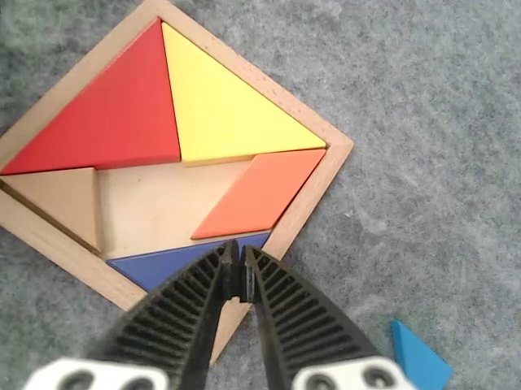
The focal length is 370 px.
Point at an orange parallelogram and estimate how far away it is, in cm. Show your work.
Position in the image: (260, 191)
Edge pixels: (237, 177), (282, 213)
Size in pixels = sqrt((282 - 237)^2 + (213 - 177)^2) = 58 px
Actual size: about 2.6 cm
Depth = focal length * actual size / size in pixels = 370 * 2.6 / 58 = 16.6 cm
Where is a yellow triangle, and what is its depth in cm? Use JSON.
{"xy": [224, 106], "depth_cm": 17.0}
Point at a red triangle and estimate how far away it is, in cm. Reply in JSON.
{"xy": [115, 106], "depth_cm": 15.8}
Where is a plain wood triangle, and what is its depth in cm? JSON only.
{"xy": [61, 199], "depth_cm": 14.6}
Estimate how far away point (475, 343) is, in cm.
18.5
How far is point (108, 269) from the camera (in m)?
0.146
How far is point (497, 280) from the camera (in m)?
0.196
